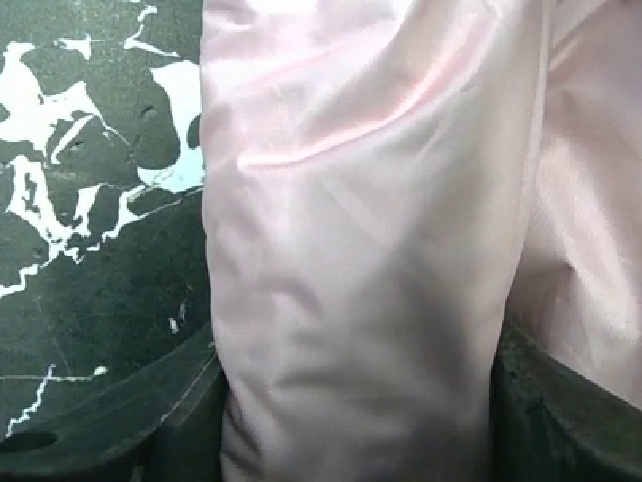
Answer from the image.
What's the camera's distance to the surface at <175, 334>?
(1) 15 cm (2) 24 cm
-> (1) 15 cm
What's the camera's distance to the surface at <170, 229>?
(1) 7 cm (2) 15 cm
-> (2) 15 cm
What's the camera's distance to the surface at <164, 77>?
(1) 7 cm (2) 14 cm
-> (2) 14 cm
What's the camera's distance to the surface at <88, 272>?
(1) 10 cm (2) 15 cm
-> (2) 15 cm
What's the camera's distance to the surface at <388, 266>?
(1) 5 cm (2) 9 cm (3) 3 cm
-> (2) 9 cm
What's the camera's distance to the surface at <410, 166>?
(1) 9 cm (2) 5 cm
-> (1) 9 cm
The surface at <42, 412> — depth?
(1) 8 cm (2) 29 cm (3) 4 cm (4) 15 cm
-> (4) 15 cm
